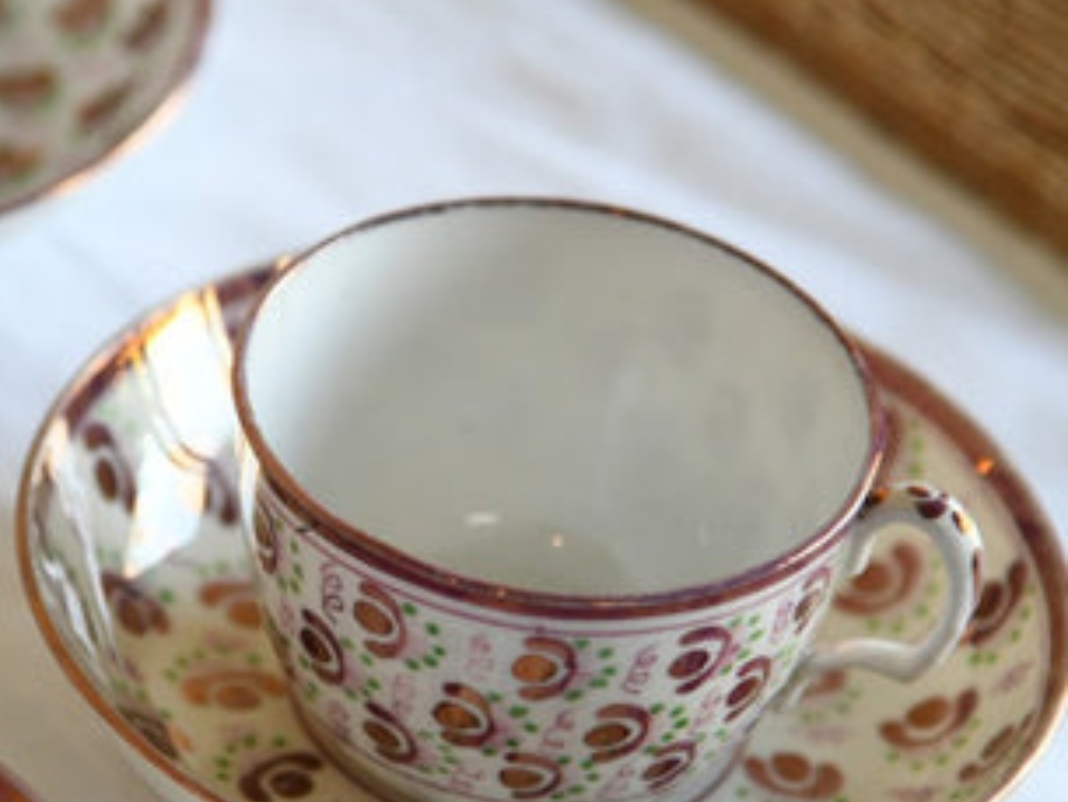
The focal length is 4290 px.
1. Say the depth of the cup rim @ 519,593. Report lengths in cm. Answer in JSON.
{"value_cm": 53.2}
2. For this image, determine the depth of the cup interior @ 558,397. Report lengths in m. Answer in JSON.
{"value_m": 0.616}
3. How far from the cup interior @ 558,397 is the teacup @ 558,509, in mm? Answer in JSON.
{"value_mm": 16}
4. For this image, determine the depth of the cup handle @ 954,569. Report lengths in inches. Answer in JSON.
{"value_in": 22.2}
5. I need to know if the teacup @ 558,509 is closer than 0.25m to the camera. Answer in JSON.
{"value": false}
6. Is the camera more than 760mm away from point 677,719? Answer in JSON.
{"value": false}
